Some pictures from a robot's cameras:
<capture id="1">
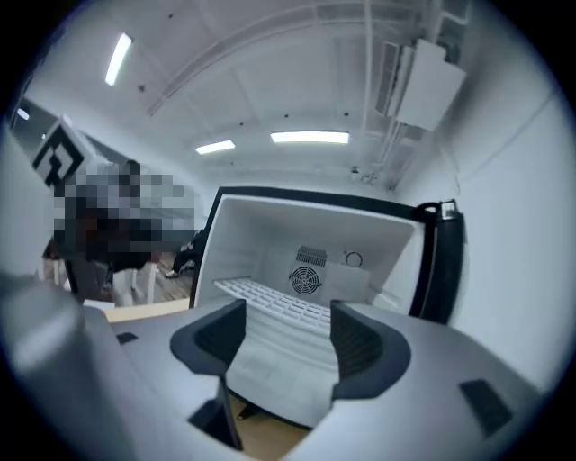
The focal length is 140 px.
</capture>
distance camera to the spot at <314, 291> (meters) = 0.4
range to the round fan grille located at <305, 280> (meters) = 0.4
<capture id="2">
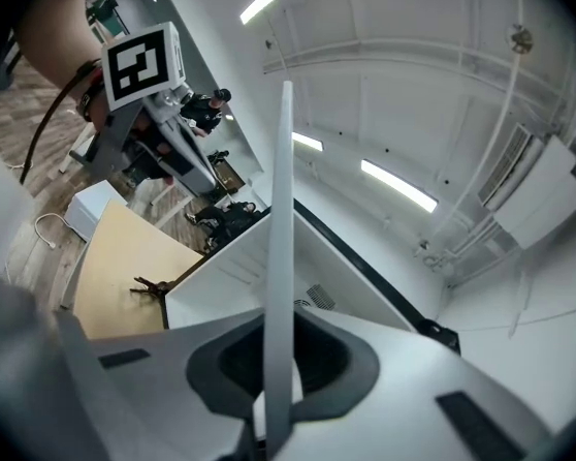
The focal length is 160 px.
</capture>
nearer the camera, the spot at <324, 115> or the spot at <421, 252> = spot at <421, 252>
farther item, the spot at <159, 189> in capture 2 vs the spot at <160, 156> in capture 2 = spot at <159, 189> in capture 2
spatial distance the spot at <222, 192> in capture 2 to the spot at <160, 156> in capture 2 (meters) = 4.8
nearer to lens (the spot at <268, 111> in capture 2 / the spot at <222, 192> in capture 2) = spot at <268, 111> in capture 2
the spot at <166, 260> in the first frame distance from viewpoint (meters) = 2.7
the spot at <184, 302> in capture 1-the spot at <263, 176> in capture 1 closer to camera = spot at <184, 302> in capture 1
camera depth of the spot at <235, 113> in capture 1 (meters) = 2.1
